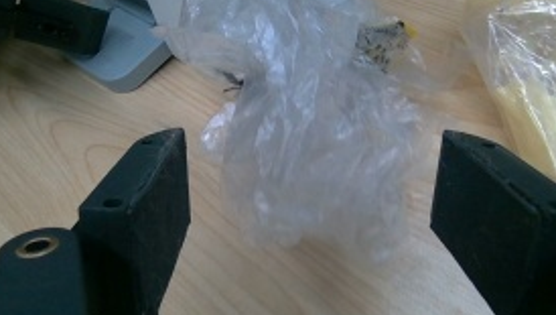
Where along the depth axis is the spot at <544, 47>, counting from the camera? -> 16.4 cm
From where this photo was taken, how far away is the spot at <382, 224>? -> 16.0 cm
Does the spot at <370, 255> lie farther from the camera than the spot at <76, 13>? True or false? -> False
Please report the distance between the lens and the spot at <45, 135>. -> 21.3 cm
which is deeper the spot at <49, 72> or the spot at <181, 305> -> The spot at <49, 72>
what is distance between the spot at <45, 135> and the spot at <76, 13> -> 6.0 cm
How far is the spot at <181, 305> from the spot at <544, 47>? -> 16.3 cm
